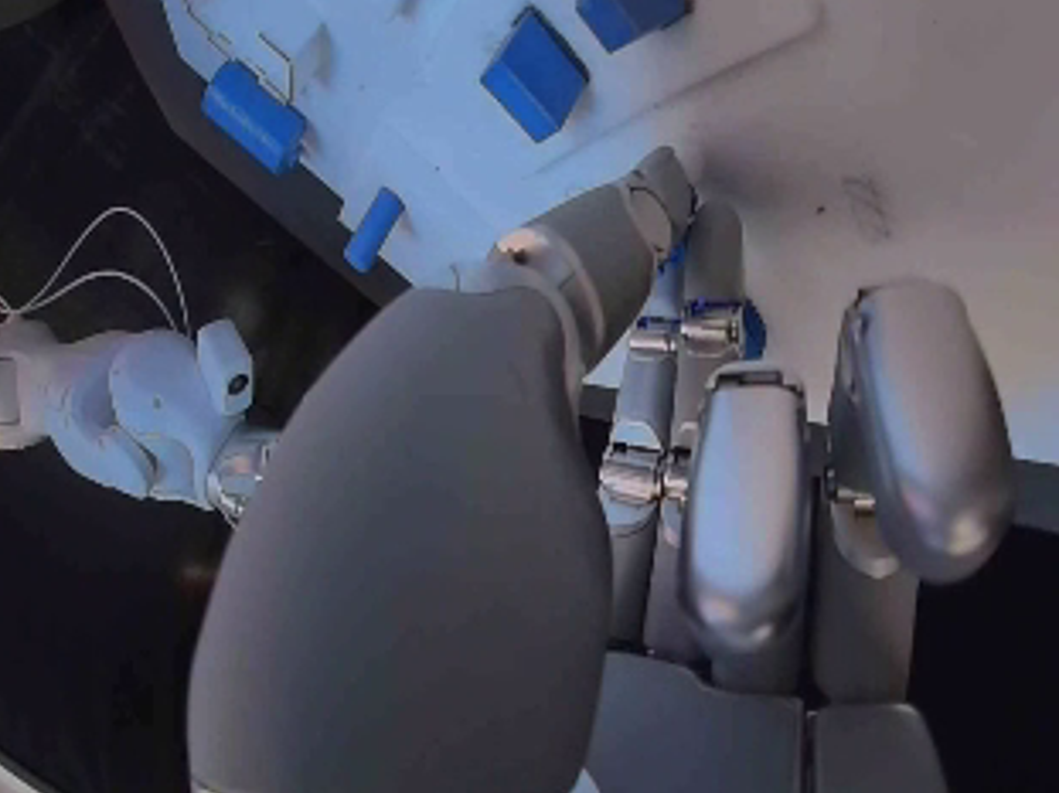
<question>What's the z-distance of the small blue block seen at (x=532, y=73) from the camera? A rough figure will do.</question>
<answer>10 cm</answer>
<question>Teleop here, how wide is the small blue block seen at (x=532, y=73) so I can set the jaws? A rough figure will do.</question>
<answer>2 cm</answer>
